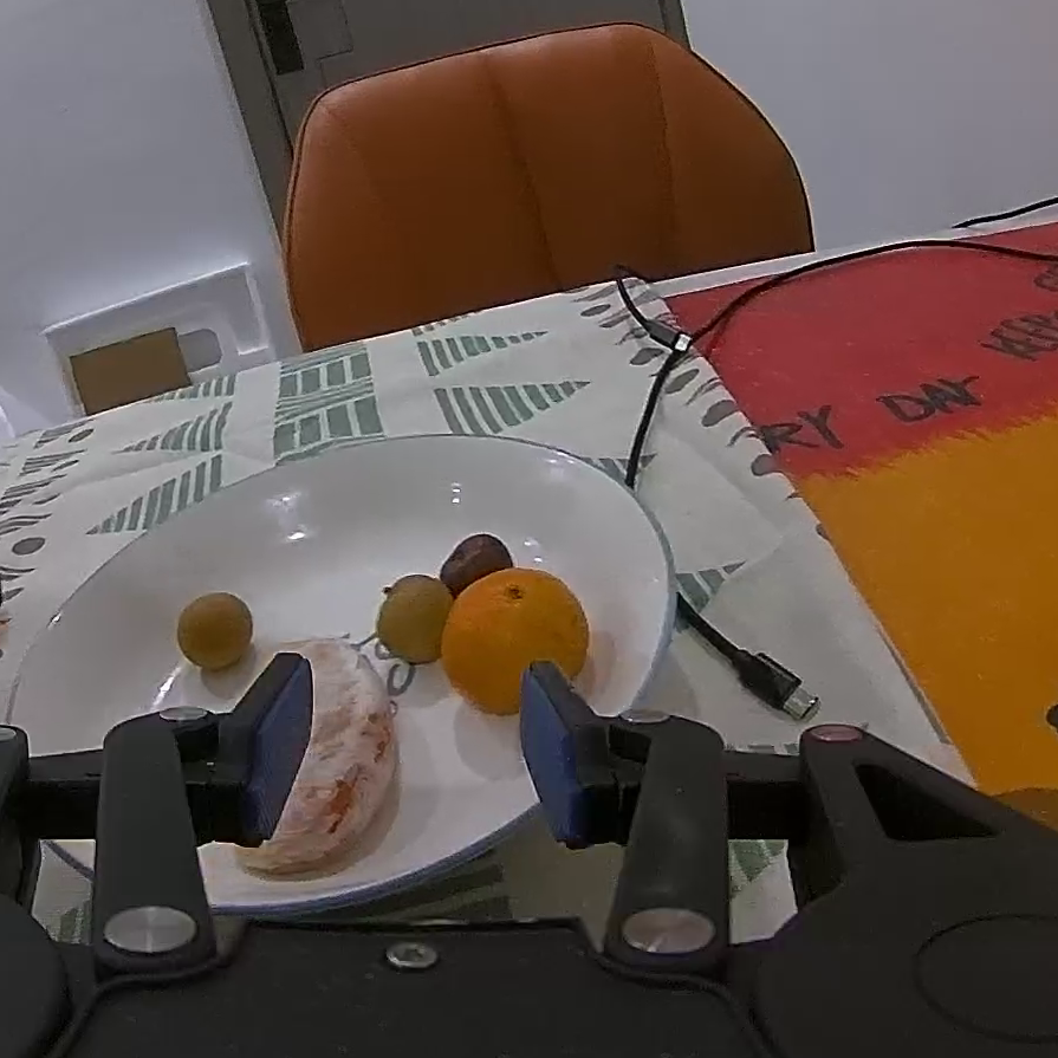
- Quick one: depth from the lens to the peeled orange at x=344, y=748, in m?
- 0.222 m
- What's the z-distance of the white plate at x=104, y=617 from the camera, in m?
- 0.298 m
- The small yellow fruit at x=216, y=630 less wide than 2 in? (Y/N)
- Y
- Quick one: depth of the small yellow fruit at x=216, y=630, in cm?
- 29.1 cm
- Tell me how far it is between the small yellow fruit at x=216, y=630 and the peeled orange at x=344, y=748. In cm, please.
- 8.6 cm
